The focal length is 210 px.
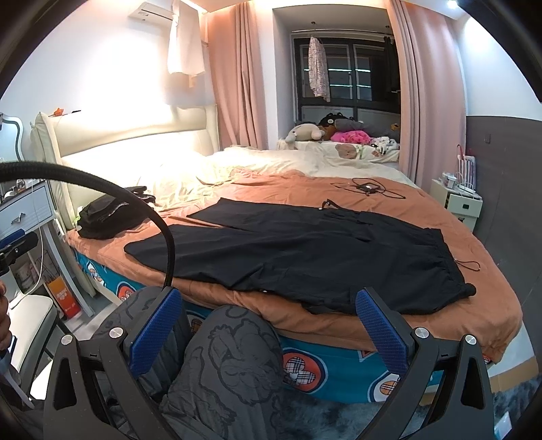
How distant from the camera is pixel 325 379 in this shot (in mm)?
304

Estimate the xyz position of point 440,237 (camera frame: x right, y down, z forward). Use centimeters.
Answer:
(39.0, 1.4, 37.1)

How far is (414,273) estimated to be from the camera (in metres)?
0.284

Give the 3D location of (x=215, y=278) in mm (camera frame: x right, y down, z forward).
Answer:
(-80, 70, 301)

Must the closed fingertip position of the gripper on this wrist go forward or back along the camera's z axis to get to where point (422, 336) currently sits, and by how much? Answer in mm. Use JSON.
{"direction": "back", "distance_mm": 71}

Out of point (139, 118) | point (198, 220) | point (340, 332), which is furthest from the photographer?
point (139, 118)

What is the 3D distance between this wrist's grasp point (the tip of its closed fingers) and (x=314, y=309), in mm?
145

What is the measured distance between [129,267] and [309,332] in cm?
35.8

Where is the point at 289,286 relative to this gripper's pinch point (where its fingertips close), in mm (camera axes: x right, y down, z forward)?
(26, 38, 152)

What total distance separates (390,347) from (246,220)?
465 millimetres

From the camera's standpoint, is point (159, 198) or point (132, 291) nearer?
point (132, 291)

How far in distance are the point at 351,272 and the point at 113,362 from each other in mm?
306

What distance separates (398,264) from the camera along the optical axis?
0.304m

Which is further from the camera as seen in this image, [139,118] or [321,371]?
[139,118]

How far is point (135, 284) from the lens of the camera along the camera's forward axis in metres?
0.388

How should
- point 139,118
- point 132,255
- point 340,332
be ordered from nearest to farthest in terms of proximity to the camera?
1. point 340,332
2. point 132,255
3. point 139,118

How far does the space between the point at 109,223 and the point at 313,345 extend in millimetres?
551

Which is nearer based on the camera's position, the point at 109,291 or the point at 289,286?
the point at 289,286

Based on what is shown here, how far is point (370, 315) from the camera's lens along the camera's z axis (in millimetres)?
87

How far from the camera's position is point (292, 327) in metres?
0.268

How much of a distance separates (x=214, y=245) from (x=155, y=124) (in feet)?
4.600

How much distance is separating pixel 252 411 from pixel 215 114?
2208 mm

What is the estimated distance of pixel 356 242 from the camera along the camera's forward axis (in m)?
0.367

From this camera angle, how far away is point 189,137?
5.509ft

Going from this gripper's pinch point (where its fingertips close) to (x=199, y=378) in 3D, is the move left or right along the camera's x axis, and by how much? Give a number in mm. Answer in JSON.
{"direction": "left", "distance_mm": 70}

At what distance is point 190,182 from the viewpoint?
830mm

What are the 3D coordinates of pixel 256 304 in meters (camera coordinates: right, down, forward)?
(-0.018, 0.101, 0.279)
